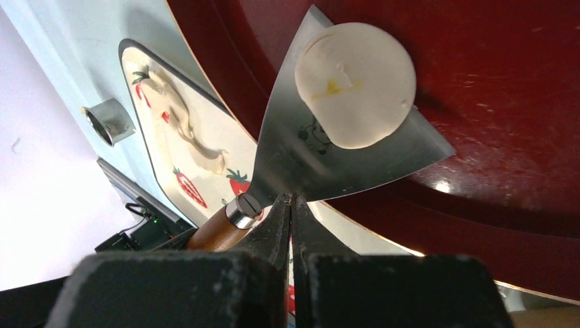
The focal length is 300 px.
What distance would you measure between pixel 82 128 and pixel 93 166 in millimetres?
144

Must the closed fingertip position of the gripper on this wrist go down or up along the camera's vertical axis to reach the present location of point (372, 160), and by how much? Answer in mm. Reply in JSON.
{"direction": "up", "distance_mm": 20}

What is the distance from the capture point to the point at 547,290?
0.373ft

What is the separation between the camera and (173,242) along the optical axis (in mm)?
198

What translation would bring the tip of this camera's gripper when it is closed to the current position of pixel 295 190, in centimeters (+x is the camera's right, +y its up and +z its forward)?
(0.2, 0.3, 1.0)

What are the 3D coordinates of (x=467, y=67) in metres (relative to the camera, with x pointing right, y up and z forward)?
(0.066, 0.037, 0.110)

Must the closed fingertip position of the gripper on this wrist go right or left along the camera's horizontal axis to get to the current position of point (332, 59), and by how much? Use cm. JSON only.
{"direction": "right", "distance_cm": 1.8}

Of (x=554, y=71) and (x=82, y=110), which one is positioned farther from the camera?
(x=82, y=110)

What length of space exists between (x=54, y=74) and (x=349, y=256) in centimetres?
70.4

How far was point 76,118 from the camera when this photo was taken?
0.638 meters

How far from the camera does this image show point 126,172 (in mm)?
620

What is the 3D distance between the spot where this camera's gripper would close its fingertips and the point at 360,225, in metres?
0.044

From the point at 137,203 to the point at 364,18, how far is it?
2.245 ft

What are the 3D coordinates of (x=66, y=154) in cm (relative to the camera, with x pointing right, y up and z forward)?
(-54.7, 2.6, 70.3)

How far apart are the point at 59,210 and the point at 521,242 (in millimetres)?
922

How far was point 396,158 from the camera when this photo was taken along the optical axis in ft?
0.447

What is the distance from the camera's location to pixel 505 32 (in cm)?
9.7

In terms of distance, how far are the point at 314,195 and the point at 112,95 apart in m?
0.370

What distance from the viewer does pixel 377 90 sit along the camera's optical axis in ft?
0.406

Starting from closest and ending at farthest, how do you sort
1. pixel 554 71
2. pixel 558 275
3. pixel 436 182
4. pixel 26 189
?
pixel 554 71, pixel 558 275, pixel 436 182, pixel 26 189

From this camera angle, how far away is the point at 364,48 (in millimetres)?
121

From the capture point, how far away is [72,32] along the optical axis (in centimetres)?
36.4

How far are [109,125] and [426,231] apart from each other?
40.1cm

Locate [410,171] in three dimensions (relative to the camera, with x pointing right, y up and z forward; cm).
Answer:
(5.5, -0.3, 13.7)

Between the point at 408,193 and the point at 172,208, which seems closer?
the point at 408,193

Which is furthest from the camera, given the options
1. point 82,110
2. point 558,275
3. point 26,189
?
point 26,189

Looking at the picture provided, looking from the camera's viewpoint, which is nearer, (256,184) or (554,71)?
(554,71)
